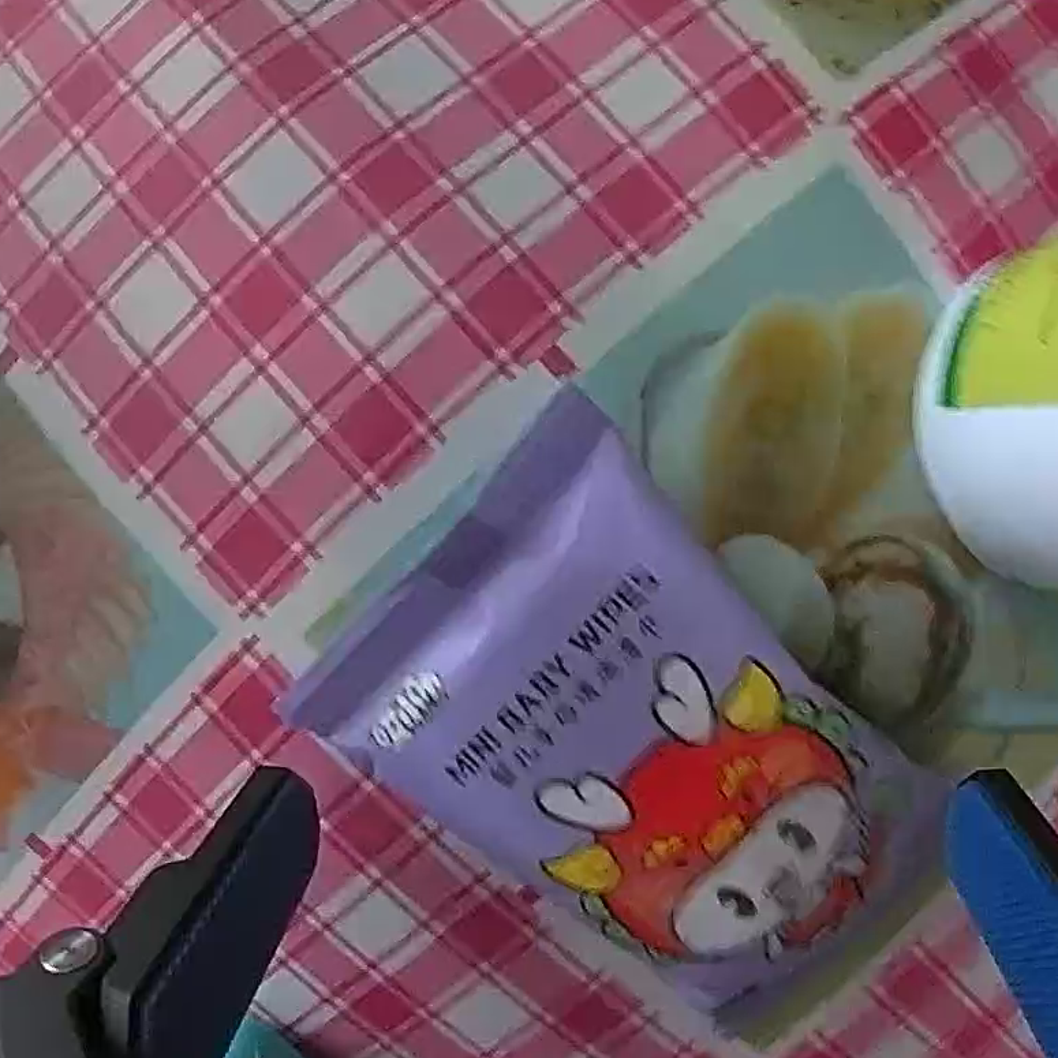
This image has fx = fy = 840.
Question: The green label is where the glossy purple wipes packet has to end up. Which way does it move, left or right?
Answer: right

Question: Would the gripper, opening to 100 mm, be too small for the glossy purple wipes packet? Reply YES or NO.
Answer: NO

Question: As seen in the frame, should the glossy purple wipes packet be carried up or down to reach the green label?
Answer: up

